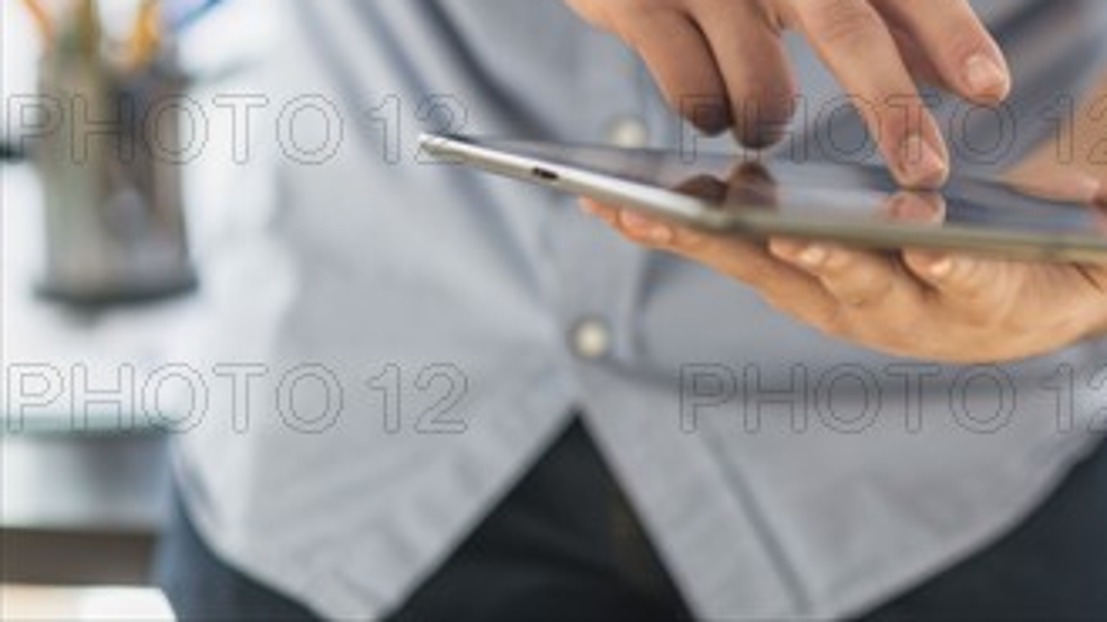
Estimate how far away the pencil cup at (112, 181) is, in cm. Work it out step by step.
Opposite edges: (104, 62), (112, 305)
Actual span ≈ 10.2 cm
Apparent span = √((112 − 104)² + (305 − 62)²) = 243 px
Focal length ≈ 4770 px
Distance from the camera = focal length × actual span ÷ apparent span = 4770 × 10.2 ÷ 243 = 200.2 cm
